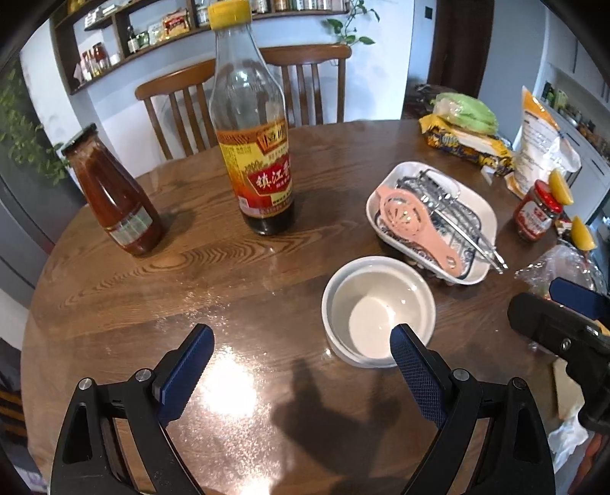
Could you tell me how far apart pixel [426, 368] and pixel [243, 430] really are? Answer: Approximately 171 millimeters.
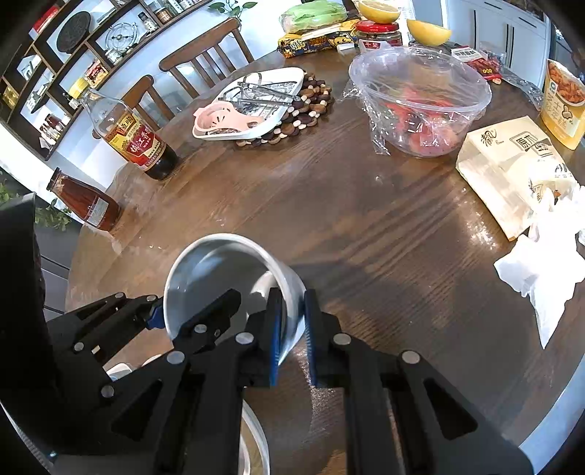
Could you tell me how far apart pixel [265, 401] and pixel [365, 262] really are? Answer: Approximately 144 millimeters.
